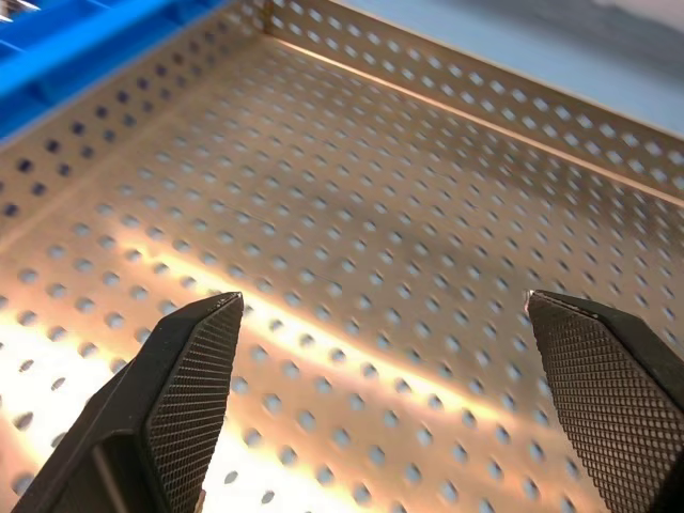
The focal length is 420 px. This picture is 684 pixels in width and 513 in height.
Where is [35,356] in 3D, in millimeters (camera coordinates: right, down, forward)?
(-130, 43, 181)

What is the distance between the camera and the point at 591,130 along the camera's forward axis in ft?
1.041

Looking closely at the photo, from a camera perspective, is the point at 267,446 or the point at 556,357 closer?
the point at 556,357

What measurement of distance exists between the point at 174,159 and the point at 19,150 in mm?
79

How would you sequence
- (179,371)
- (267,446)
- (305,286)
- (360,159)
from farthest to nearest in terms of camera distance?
(360,159) → (305,286) → (267,446) → (179,371)

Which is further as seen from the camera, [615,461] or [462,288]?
[462,288]

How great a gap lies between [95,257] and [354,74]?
245 millimetres

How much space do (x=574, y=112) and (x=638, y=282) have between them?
13.3cm

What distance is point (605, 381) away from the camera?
2.93 inches

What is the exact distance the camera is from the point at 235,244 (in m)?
0.235

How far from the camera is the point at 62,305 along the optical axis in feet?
0.644

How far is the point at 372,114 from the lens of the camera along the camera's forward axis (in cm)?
32.6

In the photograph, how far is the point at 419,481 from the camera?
18.0cm

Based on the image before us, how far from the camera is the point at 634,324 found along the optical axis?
76mm

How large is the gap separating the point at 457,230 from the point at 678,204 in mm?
198

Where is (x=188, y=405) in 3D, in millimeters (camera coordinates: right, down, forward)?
(-25, 25, 70)

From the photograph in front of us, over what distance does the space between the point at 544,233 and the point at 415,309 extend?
0.121 meters

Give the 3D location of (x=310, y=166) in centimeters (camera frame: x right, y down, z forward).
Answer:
(-1.7, -6.0, 28.3)

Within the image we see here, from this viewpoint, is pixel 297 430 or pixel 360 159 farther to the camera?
pixel 360 159

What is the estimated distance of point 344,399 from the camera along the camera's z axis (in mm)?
194

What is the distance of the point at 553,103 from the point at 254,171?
0.750ft

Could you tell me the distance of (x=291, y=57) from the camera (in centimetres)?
34.8

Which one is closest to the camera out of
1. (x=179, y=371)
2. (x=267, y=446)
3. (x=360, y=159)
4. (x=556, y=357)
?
(x=179, y=371)
